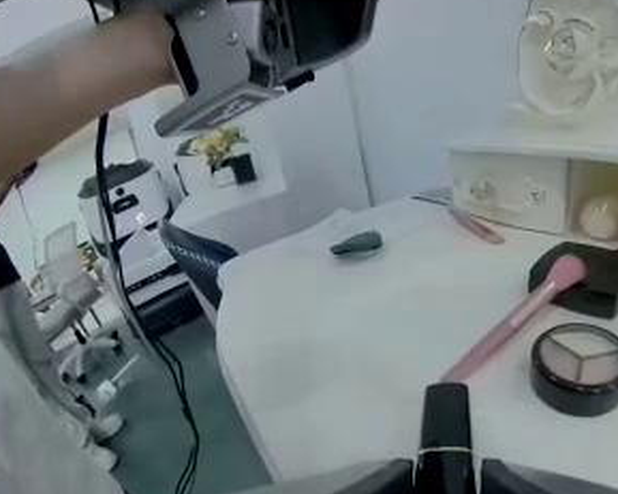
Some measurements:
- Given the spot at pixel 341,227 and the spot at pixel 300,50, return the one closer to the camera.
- the spot at pixel 300,50
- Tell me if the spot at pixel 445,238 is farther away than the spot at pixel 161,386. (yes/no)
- no
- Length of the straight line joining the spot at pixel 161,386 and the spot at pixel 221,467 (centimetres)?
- 77 cm
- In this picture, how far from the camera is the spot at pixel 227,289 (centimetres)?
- 39 cm
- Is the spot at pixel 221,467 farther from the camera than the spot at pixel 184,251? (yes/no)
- yes
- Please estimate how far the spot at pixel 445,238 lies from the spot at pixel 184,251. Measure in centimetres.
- 44 cm
